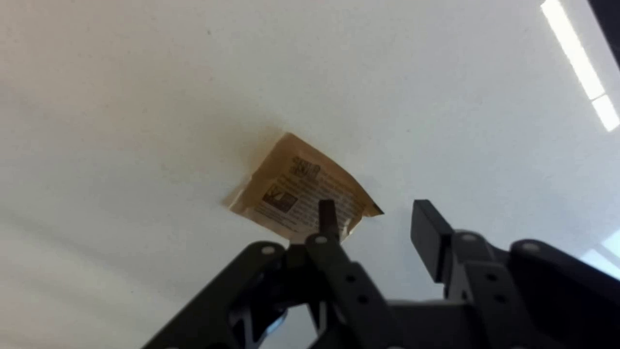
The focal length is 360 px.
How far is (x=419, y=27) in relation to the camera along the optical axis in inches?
5.70

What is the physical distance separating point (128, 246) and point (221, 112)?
0.08 metres

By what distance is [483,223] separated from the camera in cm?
20.5

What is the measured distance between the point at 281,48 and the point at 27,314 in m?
0.19

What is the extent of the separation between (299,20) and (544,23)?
10.6cm

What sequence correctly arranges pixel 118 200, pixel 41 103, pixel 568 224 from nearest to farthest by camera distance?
1. pixel 41 103
2. pixel 118 200
3. pixel 568 224

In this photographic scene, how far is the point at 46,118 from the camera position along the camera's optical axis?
139 millimetres

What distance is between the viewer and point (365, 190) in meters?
0.18

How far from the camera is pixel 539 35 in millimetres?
155

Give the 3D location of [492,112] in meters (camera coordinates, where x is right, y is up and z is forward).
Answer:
(0.086, 0.031, 0.170)

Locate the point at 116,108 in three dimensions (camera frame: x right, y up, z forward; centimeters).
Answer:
(-7.8, 2.7, 14.2)

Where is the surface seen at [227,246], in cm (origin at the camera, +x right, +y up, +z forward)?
(-4.4, -3.6, 18.4)

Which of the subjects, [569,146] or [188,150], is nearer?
[188,150]

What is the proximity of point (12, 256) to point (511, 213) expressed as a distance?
10.17 inches

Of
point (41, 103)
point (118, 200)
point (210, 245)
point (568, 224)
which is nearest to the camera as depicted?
point (41, 103)

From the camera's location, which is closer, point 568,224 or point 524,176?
point 524,176

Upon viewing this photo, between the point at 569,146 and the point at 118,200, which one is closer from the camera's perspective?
the point at 118,200

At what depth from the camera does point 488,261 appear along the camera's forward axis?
0.11 meters

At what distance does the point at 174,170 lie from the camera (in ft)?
0.52

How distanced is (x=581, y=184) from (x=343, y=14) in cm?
16.9

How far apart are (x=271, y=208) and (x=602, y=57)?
0.561 ft

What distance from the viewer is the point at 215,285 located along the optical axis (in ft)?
0.33

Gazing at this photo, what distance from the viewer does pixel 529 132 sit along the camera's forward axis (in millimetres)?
179
